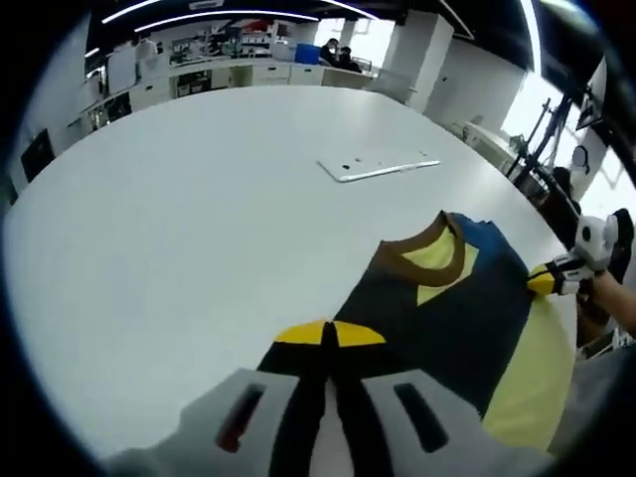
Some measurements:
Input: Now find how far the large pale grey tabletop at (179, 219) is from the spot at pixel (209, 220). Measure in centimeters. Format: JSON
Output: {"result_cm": 3.5}
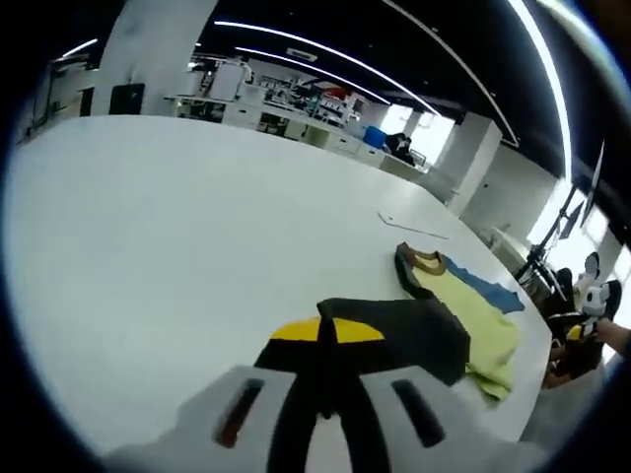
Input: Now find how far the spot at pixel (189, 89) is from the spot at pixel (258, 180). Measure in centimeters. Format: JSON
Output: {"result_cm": 211.0}
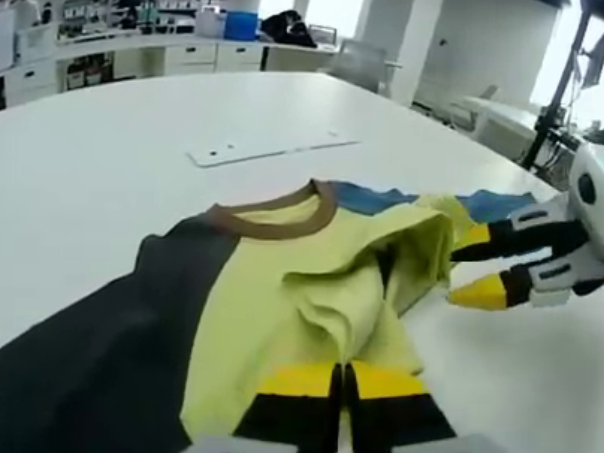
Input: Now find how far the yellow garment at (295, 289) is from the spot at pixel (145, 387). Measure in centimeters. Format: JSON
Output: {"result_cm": 12.4}
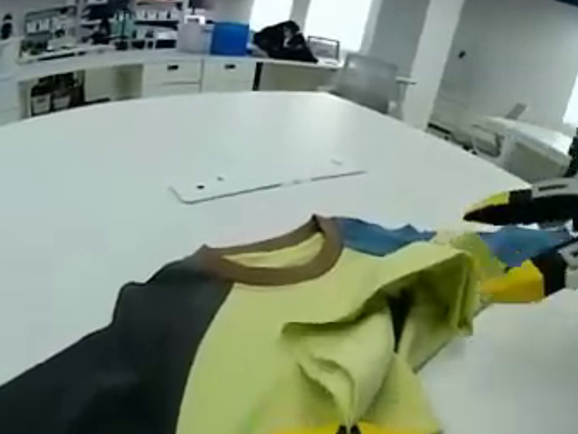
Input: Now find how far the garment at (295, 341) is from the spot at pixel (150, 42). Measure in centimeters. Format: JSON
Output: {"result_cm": 624.8}
